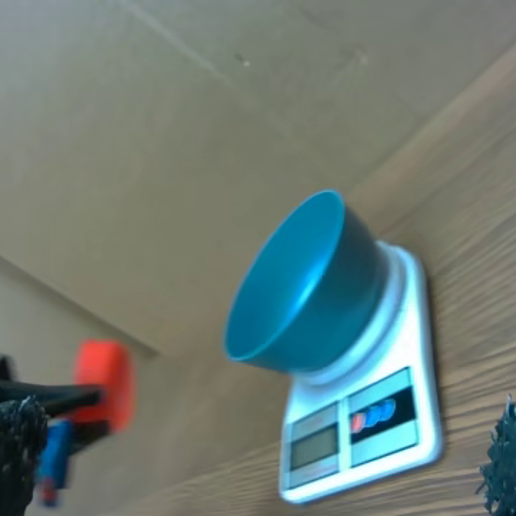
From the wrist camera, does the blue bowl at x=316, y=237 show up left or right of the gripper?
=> right
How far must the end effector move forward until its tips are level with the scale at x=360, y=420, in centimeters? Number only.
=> 18.9
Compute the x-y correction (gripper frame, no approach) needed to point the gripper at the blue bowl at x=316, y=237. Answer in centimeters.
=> right 4.1, then down 10.6
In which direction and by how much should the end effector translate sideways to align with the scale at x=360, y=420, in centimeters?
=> right 6.3
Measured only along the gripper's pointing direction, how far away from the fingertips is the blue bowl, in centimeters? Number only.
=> 36.4
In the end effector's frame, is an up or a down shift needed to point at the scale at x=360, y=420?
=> down
